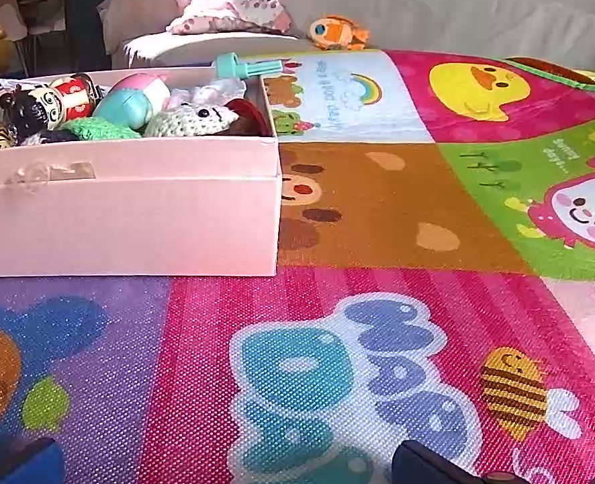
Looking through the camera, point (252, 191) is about 21 cm away.
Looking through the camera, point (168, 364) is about 18 cm away.
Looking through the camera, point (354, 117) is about 46 cm away.
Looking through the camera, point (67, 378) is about 17 cm away.
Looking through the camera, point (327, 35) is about 150 cm away.
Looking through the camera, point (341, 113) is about 46 cm away.
